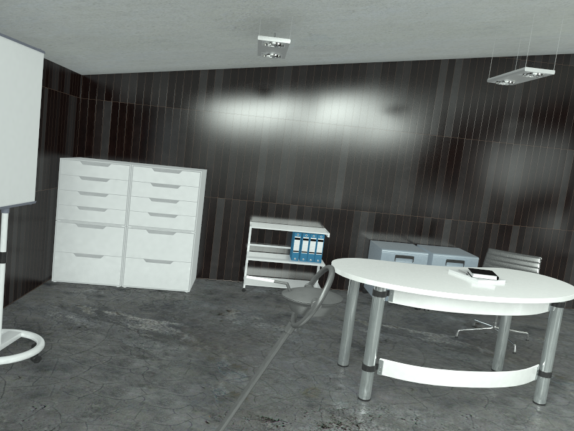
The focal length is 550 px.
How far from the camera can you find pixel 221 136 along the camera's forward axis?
18.8ft

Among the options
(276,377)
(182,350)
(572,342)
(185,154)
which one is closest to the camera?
(276,377)

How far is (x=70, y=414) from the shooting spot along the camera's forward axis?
282 centimetres

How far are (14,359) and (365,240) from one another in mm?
3700

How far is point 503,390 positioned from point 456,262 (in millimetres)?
1915

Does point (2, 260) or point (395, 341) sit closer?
point (2, 260)

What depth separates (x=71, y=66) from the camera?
5.03m

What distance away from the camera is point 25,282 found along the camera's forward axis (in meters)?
4.70

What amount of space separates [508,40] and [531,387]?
2.96 metres

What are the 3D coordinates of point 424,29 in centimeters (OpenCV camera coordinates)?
(105, -143, 422)

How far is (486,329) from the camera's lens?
4744 millimetres

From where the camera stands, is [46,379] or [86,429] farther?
[46,379]

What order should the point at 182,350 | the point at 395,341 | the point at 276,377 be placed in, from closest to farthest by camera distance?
1. the point at 276,377
2. the point at 182,350
3. the point at 395,341

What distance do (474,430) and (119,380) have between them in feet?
6.73

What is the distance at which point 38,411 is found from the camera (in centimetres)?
282

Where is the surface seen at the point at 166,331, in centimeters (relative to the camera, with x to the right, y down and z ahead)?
(-91, 87, 418)

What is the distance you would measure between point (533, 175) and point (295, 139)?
8.58 feet

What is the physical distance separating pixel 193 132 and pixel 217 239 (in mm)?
1136

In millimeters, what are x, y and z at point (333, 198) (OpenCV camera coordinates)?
(493, -182, 5859)

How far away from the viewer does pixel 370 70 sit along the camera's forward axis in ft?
18.8

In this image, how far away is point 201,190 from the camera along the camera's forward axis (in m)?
5.34

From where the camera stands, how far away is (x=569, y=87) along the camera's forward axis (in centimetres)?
587

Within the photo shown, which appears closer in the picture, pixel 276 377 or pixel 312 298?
pixel 312 298
